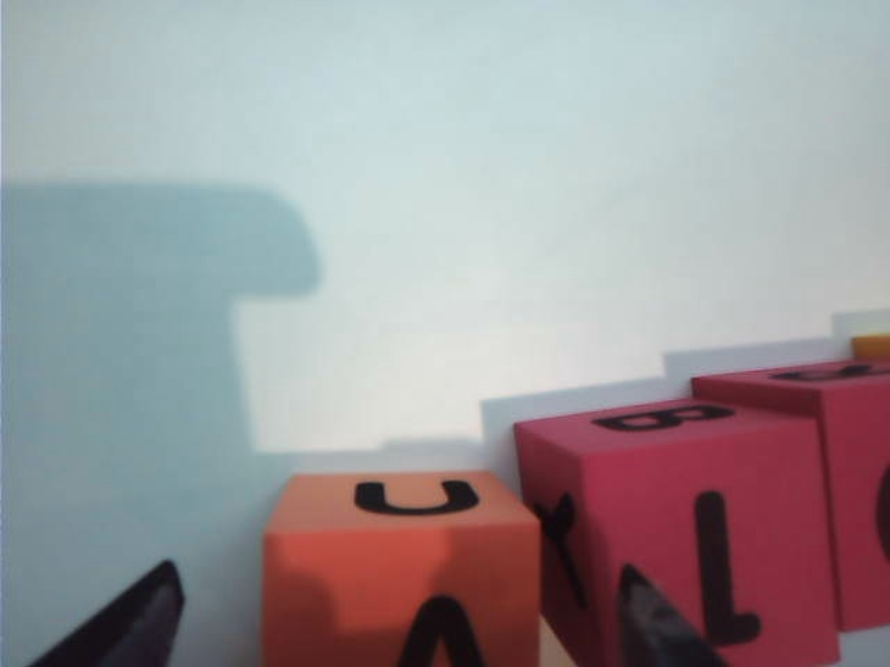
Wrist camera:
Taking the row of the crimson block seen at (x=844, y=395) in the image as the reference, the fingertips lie below it.
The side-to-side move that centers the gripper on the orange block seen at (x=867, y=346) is 124 mm to the right.
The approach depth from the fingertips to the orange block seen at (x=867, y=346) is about 92 mm.
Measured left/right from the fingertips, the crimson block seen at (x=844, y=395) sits 86 mm to the right.
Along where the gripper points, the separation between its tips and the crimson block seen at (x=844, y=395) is 41 mm.
